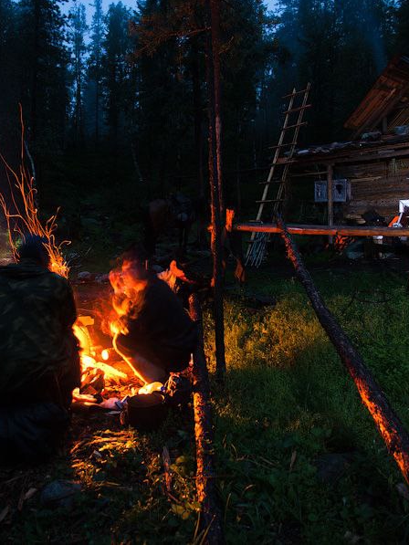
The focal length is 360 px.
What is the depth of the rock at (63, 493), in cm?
318.4
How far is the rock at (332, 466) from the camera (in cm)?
328.1
